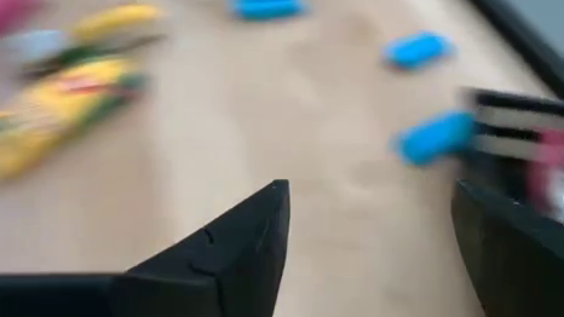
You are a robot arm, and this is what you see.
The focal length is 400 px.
Q: If the camera swivels sideways, in which direction, left or right, is the blue eraser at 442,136 lost before it is ever centred?
A: left
Q: Suppose the yellow-and-green crayon box at 4,143 gets bumped leftward in the photo. Does that move it toward the centre?
A: no
Q: In standard image coordinates, is the x value of the yellow-and-green crayon box at 4,143 less than half the image width?
A: yes
